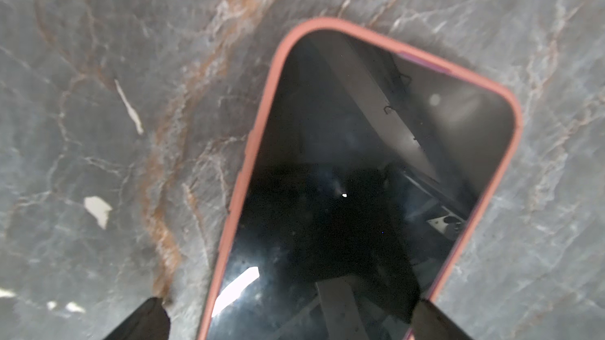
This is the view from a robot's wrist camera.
1. Say whether the salmon-pink phone case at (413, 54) is left of the gripper.
No.
2. How far ahead of the fingertips, along the gripper's axis, is the salmon-pink phone case? Measure in cm. Number only.
1.9
3. Using the camera on my hand, how far up or down is the salmon-pink phone case from where I point? Measure in cm. Number only. Positive means up.
7.7
